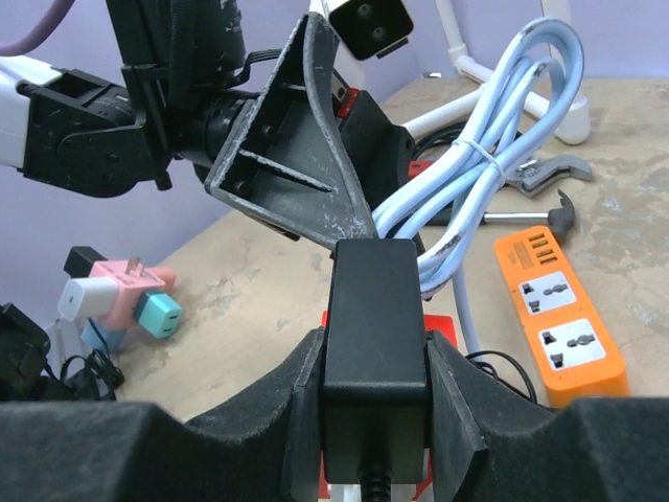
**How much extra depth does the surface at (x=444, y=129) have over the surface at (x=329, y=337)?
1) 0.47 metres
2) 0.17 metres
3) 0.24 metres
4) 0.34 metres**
1) 0.47 metres

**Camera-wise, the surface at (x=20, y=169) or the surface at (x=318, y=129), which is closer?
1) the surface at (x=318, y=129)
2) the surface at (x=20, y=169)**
1) the surface at (x=318, y=129)

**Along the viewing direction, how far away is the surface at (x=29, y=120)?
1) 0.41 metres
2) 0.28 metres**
2) 0.28 metres

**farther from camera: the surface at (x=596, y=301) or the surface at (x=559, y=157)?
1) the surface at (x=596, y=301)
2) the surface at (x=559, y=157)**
2) the surface at (x=559, y=157)

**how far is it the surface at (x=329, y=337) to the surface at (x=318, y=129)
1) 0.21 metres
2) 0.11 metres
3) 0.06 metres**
2) 0.11 metres

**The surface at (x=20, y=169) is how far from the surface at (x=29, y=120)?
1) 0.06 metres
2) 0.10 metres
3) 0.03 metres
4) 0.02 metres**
3) 0.03 metres

